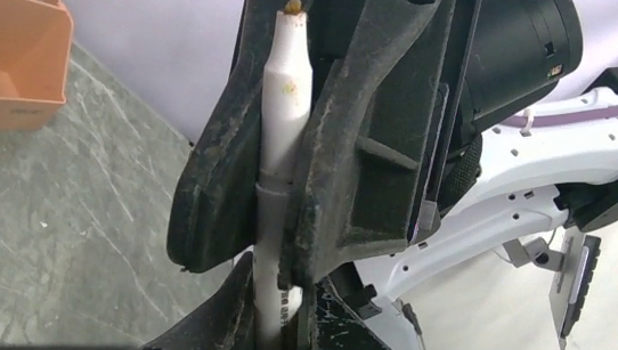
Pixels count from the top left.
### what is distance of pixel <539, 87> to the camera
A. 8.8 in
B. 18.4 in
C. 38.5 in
A

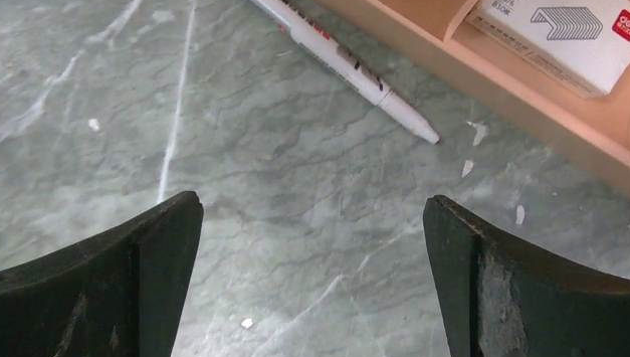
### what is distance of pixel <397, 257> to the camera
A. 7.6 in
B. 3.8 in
A

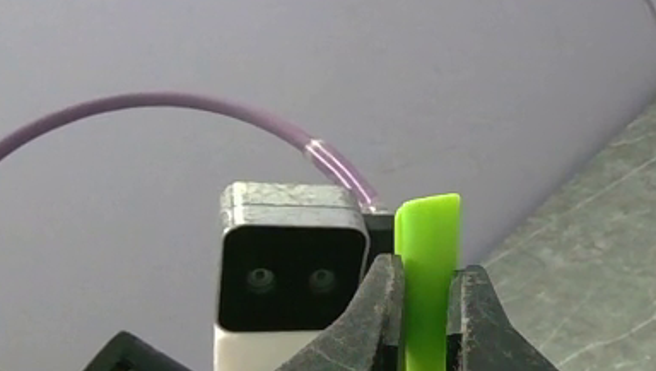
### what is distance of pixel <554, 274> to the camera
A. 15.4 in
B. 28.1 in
B

